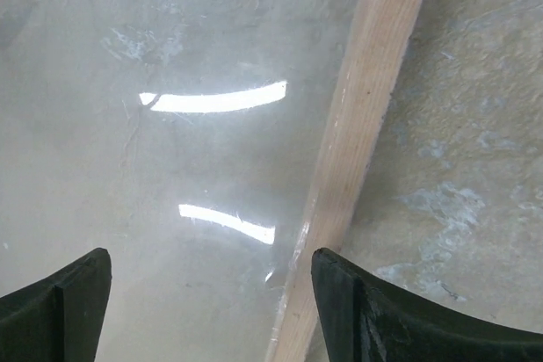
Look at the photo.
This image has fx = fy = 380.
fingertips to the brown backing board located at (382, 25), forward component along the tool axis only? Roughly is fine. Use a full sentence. The gripper's remaining advance to be level with the brown backing board located at (382, 25) is 5 cm.
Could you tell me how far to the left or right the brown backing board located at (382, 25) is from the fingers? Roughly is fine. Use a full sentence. The lateral offset of the brown backing board located at (382, 25) from the gripper fingertips is 6 cm right.
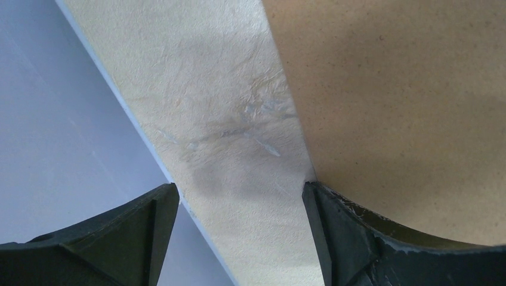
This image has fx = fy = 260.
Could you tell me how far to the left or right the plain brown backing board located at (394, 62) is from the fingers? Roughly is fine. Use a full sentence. The lateral offset of the plain brown backing board located at (394, 62) from the gripper fingertips is 7 cm right.
